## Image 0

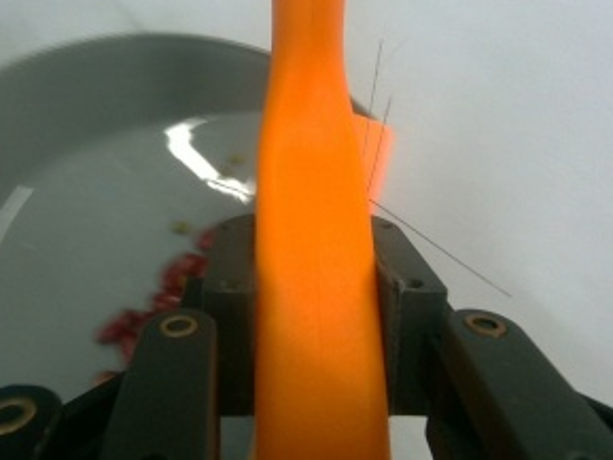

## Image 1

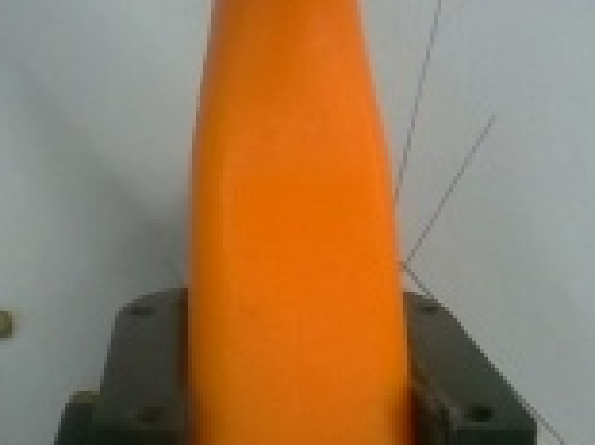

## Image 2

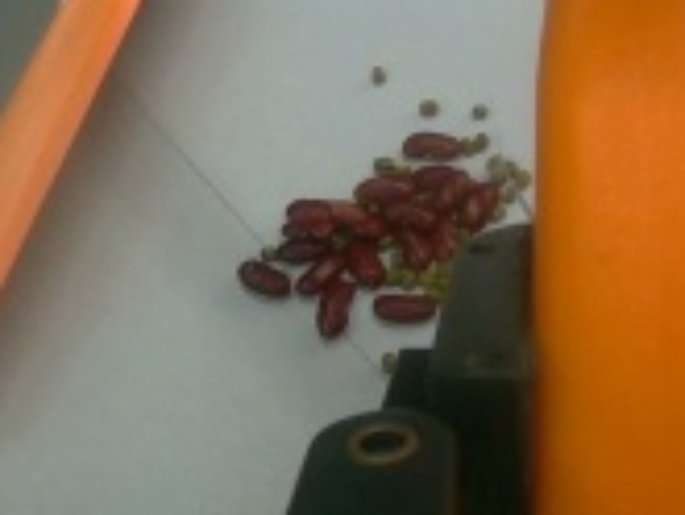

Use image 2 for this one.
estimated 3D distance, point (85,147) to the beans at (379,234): 3.8 in
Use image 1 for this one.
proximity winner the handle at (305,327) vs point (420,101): the handle at (305,327)
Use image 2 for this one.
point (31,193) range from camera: 9.8 in
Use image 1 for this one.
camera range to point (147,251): 6.1 in
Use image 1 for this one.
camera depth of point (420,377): 3.4 in
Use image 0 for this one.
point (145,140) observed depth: 7.4 in
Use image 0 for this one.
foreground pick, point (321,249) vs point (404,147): point (321,249)
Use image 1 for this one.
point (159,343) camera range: 3.6 in
